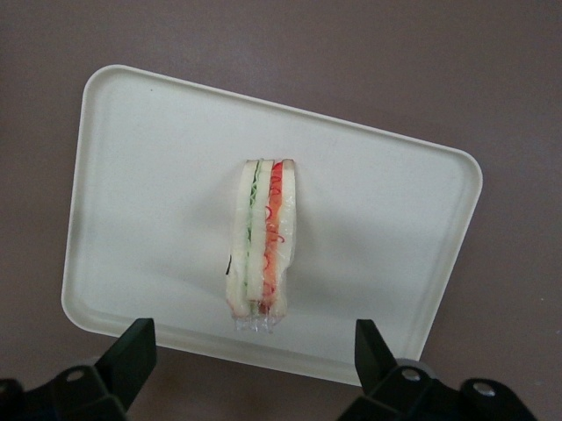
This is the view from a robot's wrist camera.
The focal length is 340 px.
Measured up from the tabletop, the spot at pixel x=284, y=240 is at 2.8 inches.
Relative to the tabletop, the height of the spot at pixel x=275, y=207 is 2.1 inches.
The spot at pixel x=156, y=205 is 0.0 inches above the tabletop.
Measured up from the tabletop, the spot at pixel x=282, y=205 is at 2.0 inches.
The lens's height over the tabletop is 12.9 inches.
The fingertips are 7.1 inches off the tabletop.
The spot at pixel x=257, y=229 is 2.6 inches above the tabletop.
